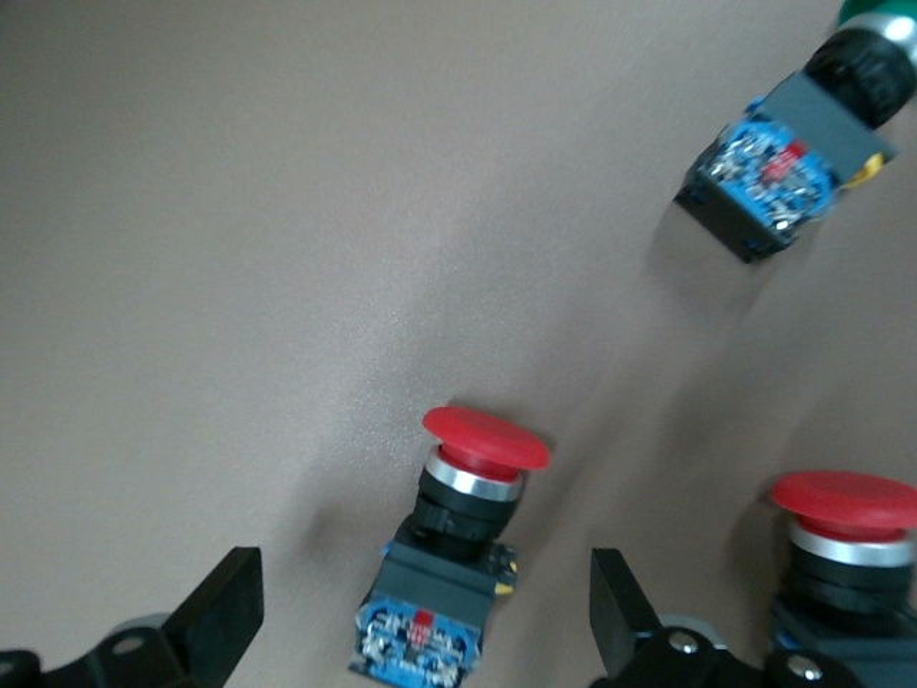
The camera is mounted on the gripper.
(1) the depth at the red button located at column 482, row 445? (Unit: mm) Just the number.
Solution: 151
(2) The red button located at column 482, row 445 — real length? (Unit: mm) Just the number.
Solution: 36
